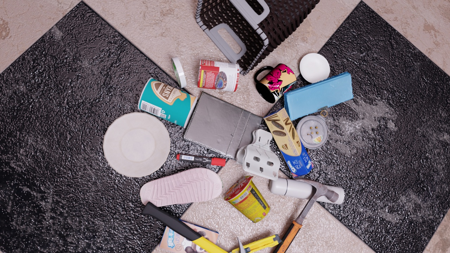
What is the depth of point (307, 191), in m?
0.95
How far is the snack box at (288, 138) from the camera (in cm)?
97.2
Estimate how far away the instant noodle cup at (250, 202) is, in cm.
93.5
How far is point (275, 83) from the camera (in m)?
0.97
